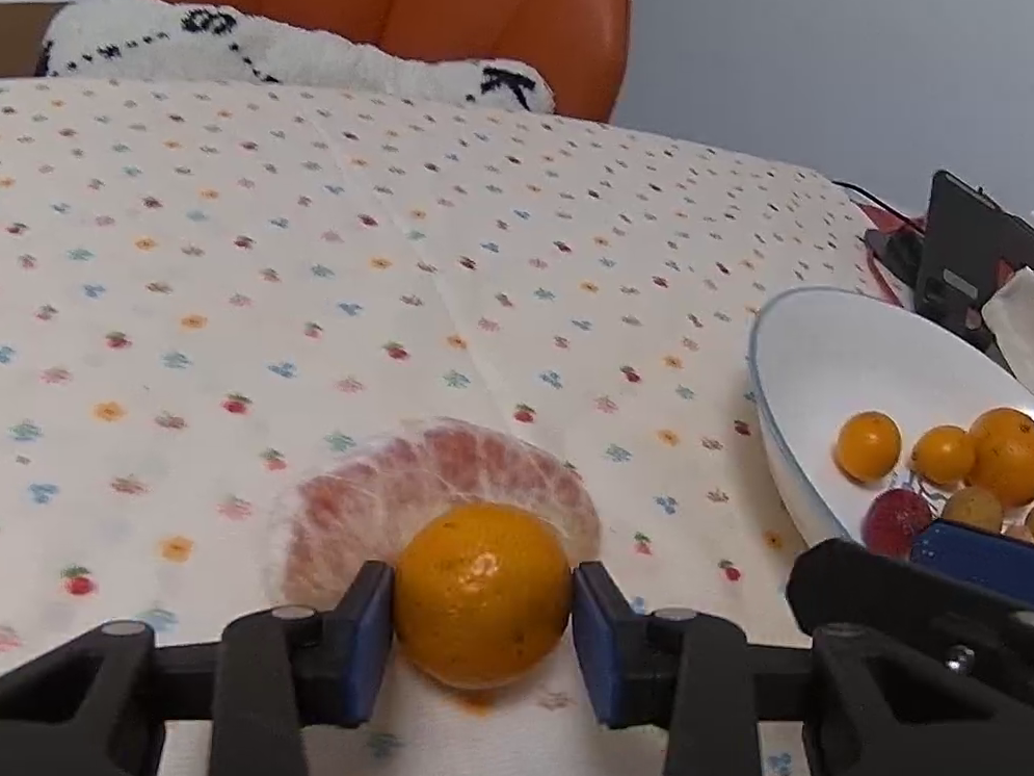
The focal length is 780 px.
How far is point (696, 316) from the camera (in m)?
0.323
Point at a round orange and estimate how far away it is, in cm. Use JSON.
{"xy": [480, 604], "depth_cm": 13.7}
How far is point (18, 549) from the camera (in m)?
0.154
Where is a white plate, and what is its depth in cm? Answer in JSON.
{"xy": [832, 356], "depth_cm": 28.6}
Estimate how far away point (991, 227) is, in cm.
42.4
